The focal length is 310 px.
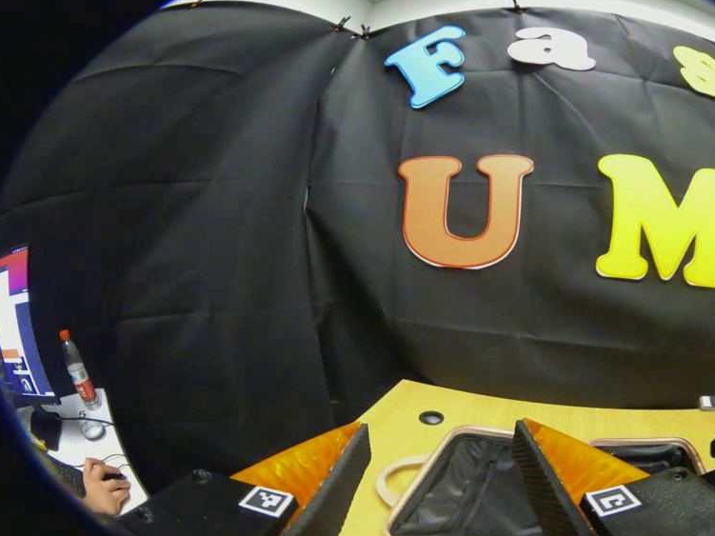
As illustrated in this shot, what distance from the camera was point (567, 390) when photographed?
480 mm

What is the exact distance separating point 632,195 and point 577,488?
0.61 meters

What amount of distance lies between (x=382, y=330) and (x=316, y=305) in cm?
18.8

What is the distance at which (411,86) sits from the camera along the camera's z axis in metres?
0.70

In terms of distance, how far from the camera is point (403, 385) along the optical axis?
718 mm

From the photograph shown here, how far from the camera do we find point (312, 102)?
29.54 inches

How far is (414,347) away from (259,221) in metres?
0.52

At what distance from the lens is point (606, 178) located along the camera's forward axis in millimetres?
427

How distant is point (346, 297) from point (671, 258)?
0.76m

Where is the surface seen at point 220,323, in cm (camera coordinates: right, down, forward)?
(-33.6, 13.4, 66.9)

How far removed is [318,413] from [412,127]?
3.060ft

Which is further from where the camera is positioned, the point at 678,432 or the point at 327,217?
the point at 327,217

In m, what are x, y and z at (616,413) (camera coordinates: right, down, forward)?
(0.515, 0.345, 0.389)

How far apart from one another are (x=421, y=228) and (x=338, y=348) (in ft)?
1.40

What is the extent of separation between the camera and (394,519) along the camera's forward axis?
9.81 inches

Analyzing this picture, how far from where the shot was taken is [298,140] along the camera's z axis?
2.454ft

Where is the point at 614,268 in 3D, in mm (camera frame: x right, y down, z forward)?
(474, -13, 422)

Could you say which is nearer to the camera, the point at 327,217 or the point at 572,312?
the point at 572,312

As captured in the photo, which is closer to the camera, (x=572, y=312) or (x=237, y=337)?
(x=572, y=312)

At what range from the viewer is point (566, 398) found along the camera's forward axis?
480mm

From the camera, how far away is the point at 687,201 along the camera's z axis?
1.014 feet
